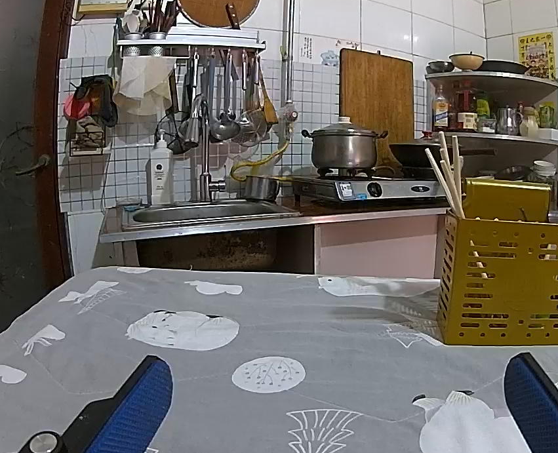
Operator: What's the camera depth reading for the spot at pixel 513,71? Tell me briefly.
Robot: I'd estimate 5.6 ft.
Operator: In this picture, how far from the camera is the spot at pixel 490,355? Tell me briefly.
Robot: Maybe 1.1 ft.
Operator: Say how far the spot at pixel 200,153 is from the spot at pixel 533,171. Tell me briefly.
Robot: That's roughly 5.4 ft.
